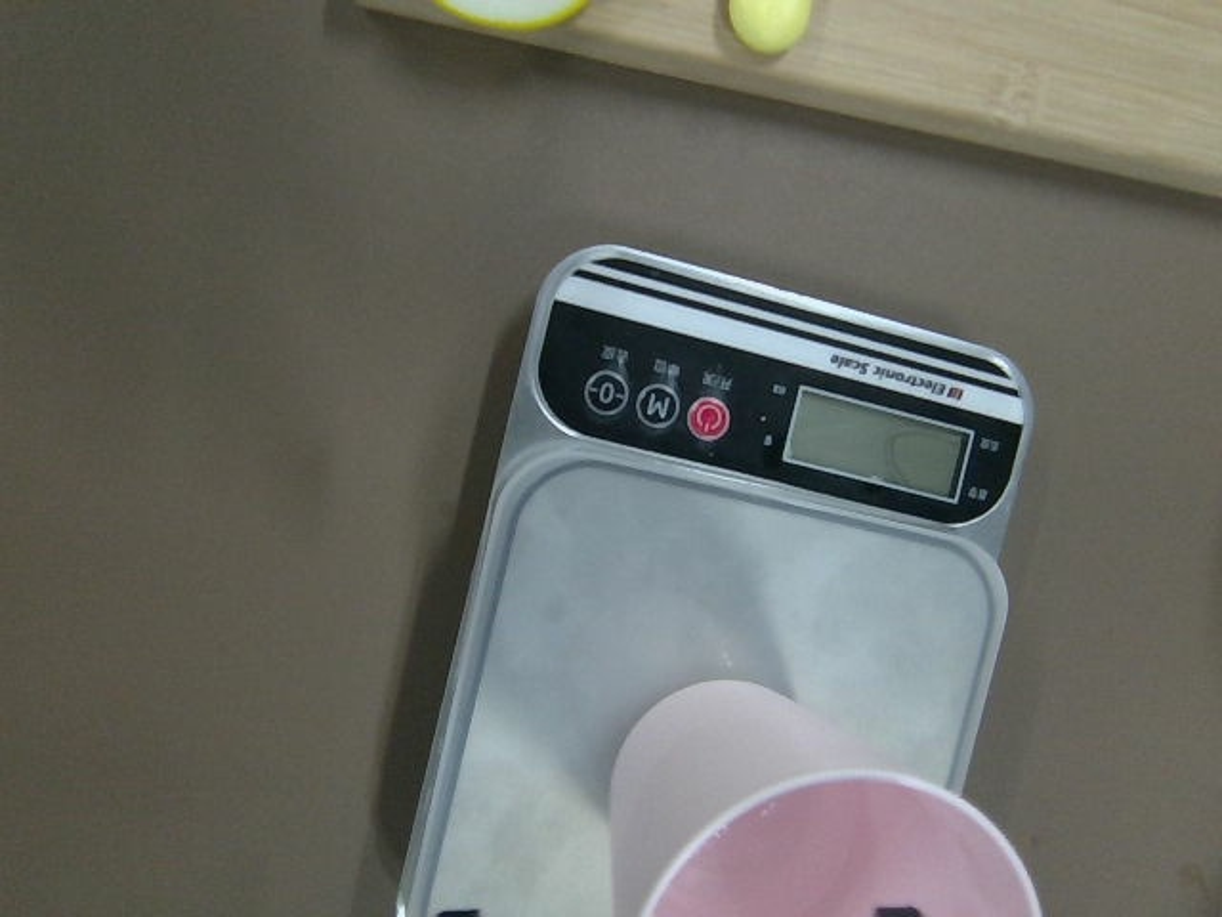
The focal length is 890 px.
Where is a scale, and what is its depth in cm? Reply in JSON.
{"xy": [757, 478], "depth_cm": 24.3}
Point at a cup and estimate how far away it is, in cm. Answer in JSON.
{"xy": [736, 793], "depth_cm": 15.8}
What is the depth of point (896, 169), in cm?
26.8
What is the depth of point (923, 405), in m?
0.252
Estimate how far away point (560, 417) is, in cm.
23.7
